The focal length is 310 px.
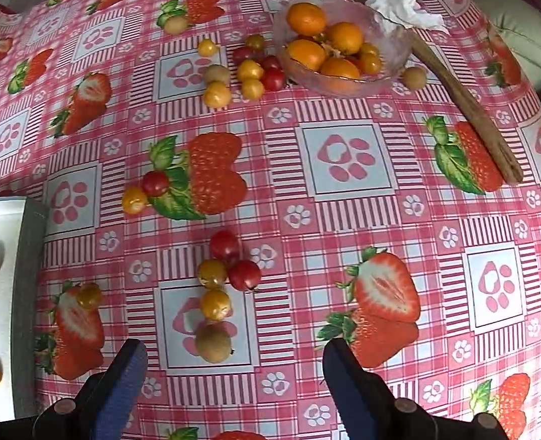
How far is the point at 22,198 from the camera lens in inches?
8.48

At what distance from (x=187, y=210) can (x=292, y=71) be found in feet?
0.481

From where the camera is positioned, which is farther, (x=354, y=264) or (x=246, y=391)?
(x=354, y=264)

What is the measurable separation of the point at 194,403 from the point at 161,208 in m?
0.157

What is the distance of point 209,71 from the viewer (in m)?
0.256

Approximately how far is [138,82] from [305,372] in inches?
12.40

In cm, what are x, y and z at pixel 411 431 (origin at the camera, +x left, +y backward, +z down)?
(-3.7, -5.7, 4.9)

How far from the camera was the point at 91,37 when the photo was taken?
316 millimetres

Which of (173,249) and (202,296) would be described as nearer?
(202,296)

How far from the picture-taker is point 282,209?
0.779ft

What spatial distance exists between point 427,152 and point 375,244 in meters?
0.105

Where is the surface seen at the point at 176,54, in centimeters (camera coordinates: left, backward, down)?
(9.6, -29.3, -18.5)

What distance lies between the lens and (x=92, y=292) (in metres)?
0.208

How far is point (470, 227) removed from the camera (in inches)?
9.08

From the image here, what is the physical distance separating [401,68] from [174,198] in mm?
221

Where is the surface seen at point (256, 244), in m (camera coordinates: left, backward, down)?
(0.010, -0.230, 0.018)

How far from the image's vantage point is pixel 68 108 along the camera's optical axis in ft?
0.923

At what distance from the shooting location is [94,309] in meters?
0.218

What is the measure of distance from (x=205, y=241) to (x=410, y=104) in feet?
0.762

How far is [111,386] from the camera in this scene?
6.9 centimetres

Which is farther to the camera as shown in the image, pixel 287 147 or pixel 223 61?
pixel 223 61
